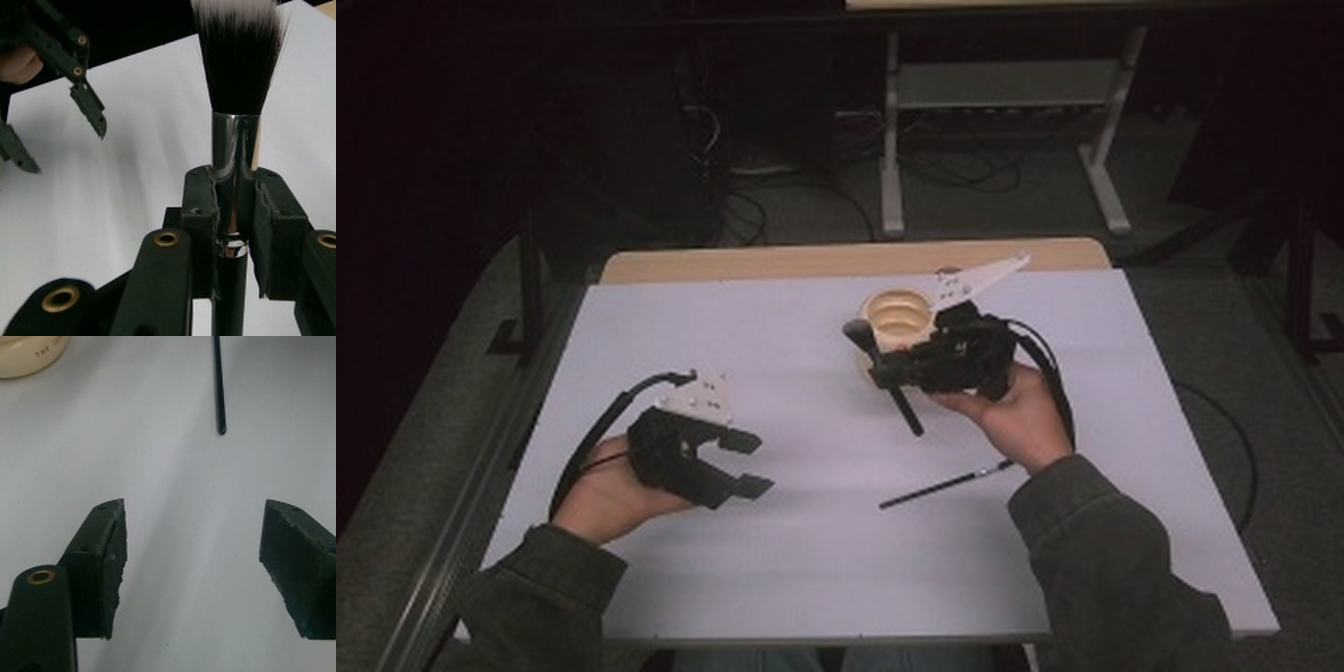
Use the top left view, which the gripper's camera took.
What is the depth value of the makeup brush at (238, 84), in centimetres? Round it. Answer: 8 cm
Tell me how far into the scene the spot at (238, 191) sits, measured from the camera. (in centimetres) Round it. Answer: 9 cm
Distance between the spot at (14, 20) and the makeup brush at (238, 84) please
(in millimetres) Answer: 196 mm
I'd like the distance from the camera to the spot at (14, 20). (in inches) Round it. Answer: 8 in
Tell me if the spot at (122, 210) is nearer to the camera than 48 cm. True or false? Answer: true
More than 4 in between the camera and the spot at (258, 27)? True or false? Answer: false
